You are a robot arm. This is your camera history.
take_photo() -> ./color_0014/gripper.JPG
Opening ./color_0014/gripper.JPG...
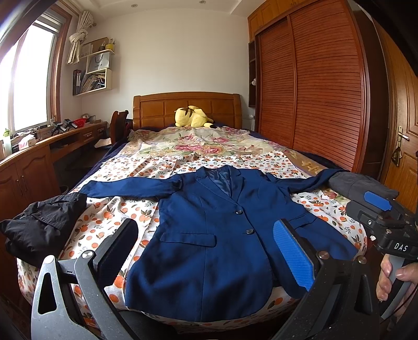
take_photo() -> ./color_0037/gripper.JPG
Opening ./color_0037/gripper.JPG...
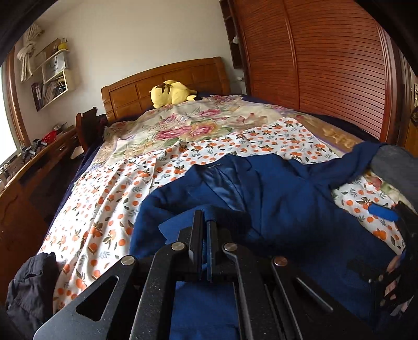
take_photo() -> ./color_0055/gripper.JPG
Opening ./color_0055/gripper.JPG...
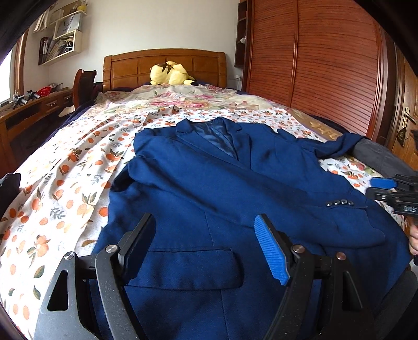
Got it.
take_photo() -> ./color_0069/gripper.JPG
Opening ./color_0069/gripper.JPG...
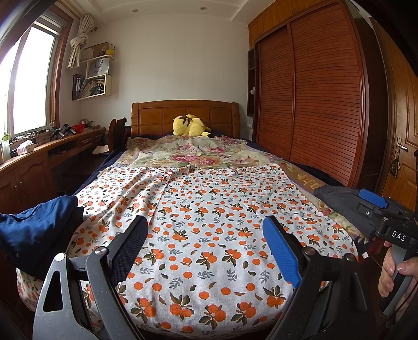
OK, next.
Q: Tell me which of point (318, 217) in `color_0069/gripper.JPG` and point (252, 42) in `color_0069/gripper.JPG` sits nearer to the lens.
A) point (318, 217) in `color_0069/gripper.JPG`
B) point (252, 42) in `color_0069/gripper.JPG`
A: A) point (318, 217) in `color_0069/gripper.JPG`
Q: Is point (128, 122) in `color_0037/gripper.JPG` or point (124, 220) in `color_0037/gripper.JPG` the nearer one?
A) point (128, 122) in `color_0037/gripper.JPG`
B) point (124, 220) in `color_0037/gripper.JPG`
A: B) point (124, 220) in `color_0037/gripper.JPG`
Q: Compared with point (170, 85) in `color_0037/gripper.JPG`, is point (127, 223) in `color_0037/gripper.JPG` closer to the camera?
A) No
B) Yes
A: B) Yes
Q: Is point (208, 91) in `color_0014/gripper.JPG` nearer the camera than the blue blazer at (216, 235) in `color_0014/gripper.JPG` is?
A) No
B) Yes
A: A) No
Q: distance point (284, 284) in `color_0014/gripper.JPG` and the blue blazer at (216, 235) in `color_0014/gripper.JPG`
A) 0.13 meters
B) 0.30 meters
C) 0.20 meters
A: C) 0.20 meters
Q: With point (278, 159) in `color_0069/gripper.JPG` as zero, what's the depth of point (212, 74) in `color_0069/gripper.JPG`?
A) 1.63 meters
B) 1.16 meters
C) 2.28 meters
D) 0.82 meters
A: D) 0.82 meters
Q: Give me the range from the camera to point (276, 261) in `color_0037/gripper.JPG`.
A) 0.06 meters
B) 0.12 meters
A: A) 0.06 meters
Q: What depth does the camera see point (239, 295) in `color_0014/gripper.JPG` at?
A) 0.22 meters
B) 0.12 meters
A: A) 0.22 meters
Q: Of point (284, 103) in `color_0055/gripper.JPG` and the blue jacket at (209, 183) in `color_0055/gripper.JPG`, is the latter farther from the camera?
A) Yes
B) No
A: B) No
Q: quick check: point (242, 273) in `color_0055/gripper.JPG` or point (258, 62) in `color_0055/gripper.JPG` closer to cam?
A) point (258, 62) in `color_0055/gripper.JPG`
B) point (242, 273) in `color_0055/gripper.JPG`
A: B) point (242, 273) in `color_0055/gripper.JPG`
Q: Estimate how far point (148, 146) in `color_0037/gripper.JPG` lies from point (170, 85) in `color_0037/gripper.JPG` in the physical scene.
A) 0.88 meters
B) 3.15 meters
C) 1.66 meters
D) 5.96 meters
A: A) 0.88 meters
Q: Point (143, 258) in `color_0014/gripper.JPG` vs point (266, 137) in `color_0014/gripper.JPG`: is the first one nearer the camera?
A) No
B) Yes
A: B) Yes
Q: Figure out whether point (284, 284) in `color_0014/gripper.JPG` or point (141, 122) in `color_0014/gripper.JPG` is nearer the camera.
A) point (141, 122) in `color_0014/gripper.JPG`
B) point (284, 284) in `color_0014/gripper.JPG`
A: B) point (284, 284) in `color_0014/gripper.JPG`
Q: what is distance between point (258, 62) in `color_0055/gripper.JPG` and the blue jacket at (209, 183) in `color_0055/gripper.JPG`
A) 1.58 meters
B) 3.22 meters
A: A) 1.58 meters
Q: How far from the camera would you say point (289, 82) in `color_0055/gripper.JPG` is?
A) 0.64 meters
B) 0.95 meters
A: B) 0.95 meters
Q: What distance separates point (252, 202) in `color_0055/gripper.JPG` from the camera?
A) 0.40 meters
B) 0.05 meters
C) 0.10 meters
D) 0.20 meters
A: D) 0.20 meters
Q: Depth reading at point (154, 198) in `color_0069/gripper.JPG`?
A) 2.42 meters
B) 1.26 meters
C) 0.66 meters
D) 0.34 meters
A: C) 0.66 meters
